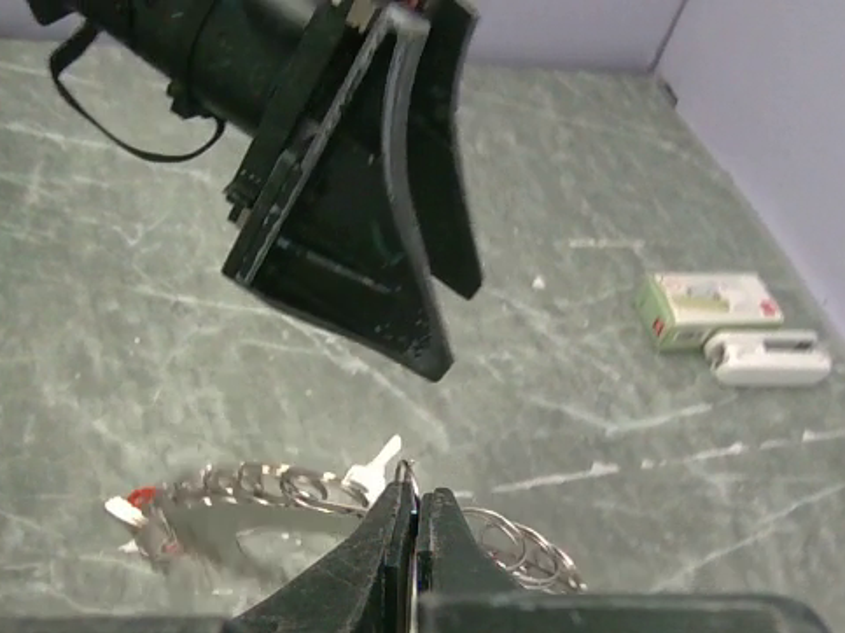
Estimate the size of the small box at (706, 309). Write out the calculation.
Physical size ~ 12.0 cm
Opposite edges: (639, 313), (779, 306)
Apparent size = sqrt((779 - 639)**2 + (313 - 306)**2) = 140 px
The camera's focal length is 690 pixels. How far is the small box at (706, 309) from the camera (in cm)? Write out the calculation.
Distance from the camera = focal length * physical size / apparent size = 690 * 12.0 / 140 = 59.1 cm
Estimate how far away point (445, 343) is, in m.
0.250
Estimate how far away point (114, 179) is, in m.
0.542
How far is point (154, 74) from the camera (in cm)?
62.6
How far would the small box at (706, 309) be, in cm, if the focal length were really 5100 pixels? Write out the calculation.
Distance from the camera = focal length * physical size / apparent size = 5100 * 12.0 / 140 = 437.1 cm
